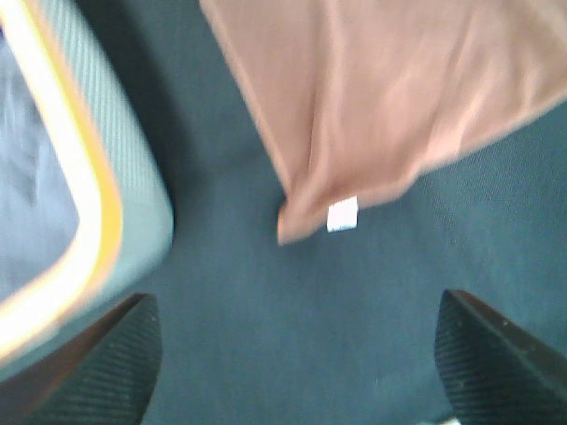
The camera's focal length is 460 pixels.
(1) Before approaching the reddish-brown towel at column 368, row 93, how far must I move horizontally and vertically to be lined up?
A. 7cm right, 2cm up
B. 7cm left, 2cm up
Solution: A.
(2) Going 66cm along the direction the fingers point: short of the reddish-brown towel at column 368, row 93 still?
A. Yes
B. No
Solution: B.
